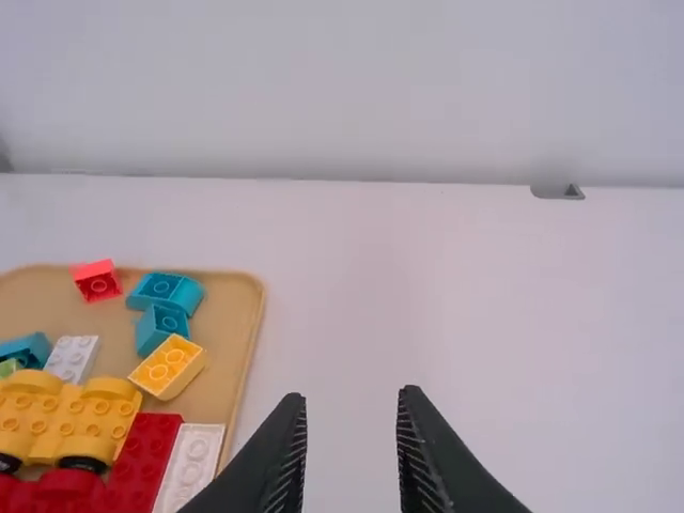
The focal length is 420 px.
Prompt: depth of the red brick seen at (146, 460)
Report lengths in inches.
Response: 10.6 inches

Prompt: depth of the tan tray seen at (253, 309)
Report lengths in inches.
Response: 15.2 inches

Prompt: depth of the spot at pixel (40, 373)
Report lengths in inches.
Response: 11.3 inches

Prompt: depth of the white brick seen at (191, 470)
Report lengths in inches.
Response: 10.6 inches

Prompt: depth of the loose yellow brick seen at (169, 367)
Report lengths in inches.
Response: 12.5 inches

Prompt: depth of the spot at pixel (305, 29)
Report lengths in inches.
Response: 18.1 inches

